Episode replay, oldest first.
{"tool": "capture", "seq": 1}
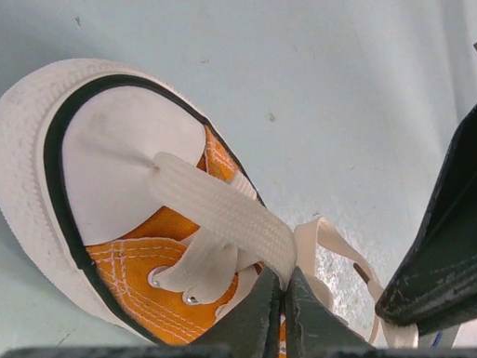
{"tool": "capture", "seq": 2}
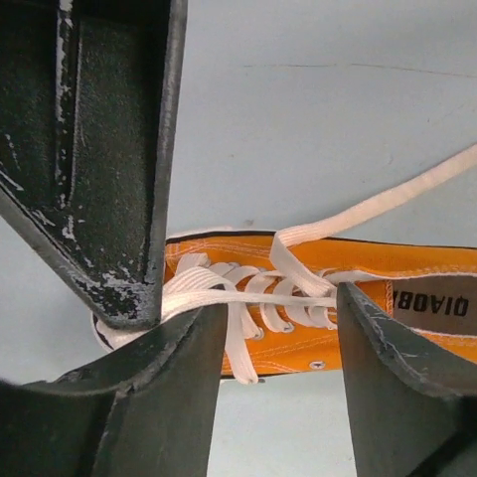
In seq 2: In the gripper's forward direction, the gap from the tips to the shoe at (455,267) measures 37 millimeters.
